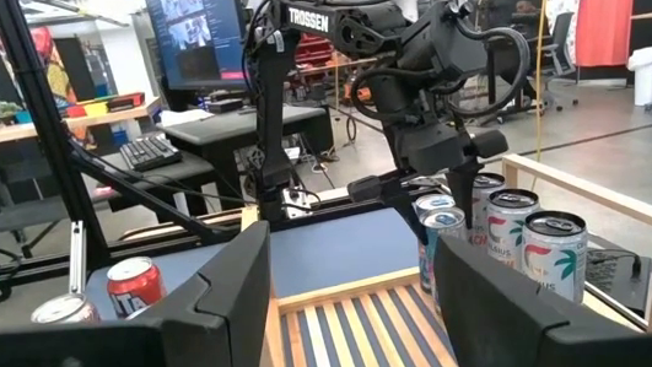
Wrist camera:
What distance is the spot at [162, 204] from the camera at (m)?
The z-distance from the camera to the spot at [162, 204] is 0.78 meters.
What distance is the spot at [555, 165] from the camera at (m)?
The z-distance from the camera to the spot at [555, 165] is 3.24 meters.
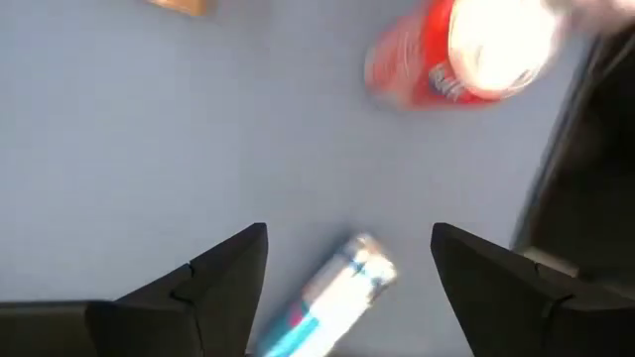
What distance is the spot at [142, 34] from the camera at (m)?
The z-distance from the camera to the spot at [142, 34] is 0.21 meters.
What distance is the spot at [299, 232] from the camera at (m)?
The z-distance from the camera to the spot at [299, 232] is 0.27 meters.
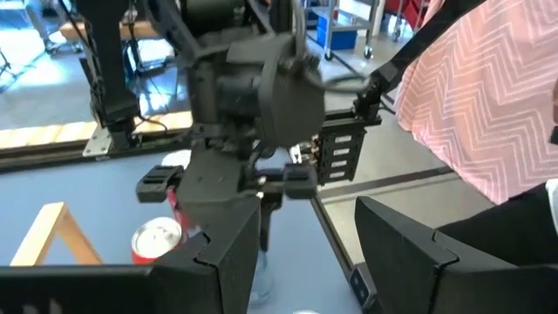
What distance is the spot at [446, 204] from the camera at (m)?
The z-distance from the camera to the spot at [446, 204] is 1.75 meters.
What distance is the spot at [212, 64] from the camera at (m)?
The z-distance from the camera to the spot at [212, 64] is 0.25 meters.
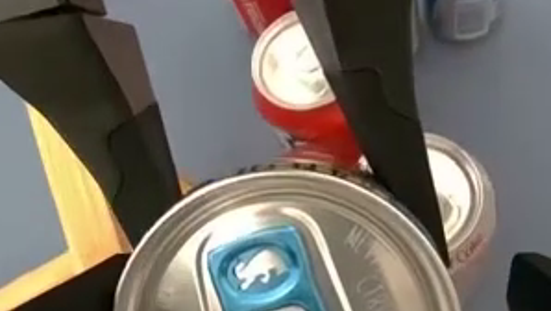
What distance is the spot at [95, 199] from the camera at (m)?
The z-distance from the camera to the spot at [95, 199] is 0.22 meters.
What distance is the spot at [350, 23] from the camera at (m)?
The z-distance from the camera to the spot at [350, 23] is 0.11 meters.
